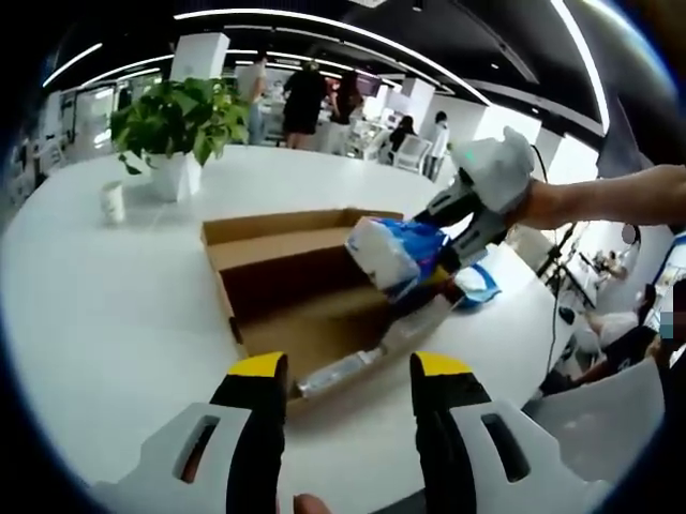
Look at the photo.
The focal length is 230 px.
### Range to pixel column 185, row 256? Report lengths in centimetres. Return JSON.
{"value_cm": 30.9}

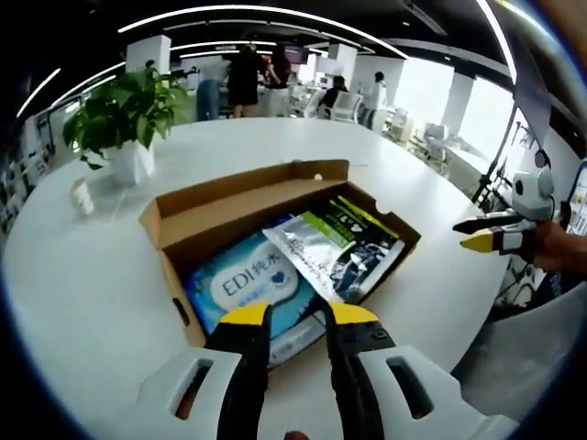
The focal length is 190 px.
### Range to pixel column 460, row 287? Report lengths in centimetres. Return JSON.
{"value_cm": 27.2}

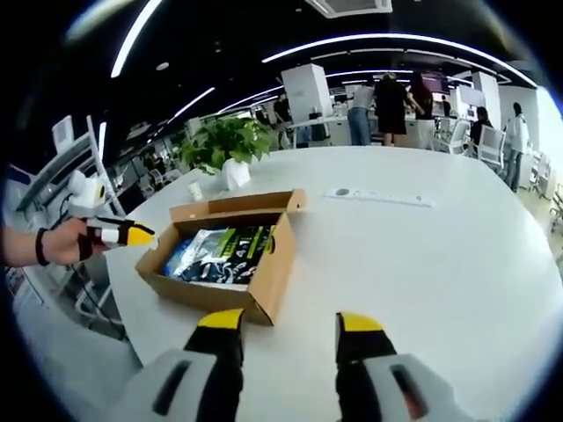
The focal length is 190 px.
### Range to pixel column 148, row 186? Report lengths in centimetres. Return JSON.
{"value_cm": 402.9}

